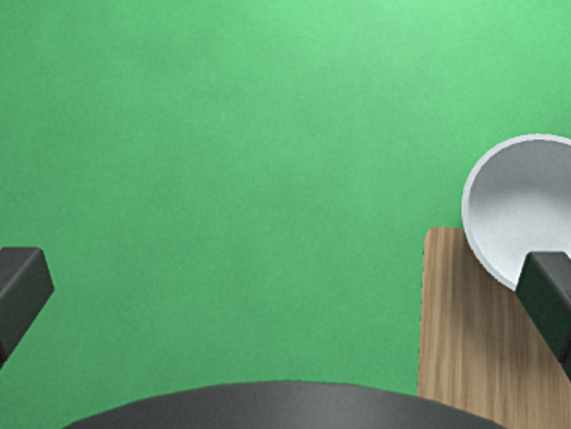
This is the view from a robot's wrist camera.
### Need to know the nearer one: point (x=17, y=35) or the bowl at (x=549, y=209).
The bowl at (x=549, y=209)

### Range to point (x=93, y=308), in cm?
24.0cm

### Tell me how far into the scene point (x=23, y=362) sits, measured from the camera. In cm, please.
23.4cm

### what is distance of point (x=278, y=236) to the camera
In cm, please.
24.7cm

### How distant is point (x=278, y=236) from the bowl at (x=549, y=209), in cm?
13.9cm

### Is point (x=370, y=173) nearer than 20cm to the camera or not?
No

